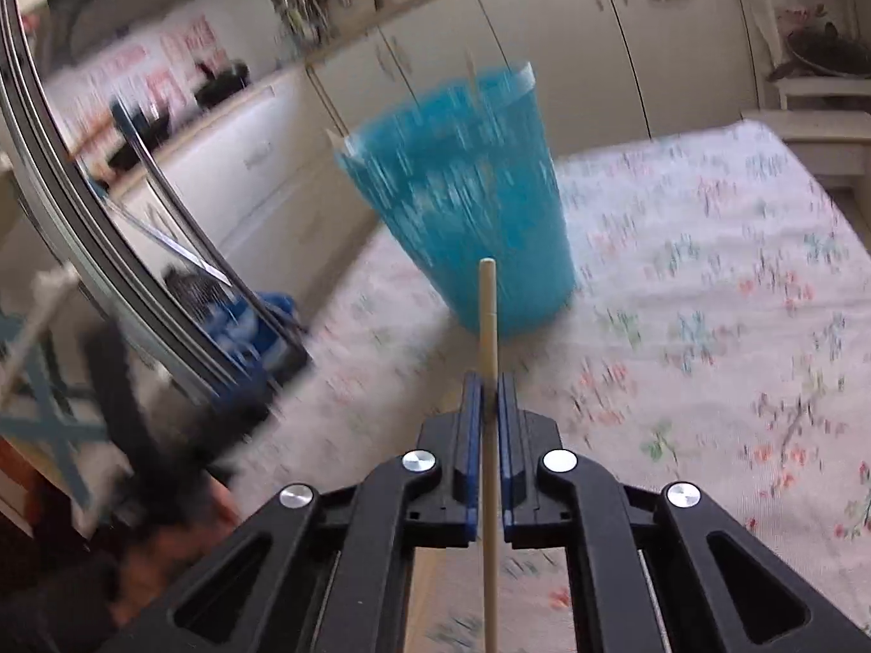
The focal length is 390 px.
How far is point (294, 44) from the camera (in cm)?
153.0
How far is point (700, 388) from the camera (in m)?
0.188
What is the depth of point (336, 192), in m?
1.415
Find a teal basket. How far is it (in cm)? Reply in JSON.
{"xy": [453, 171], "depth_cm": 19.1}
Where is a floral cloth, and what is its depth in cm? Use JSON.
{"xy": [733, 347], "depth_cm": 19.6}
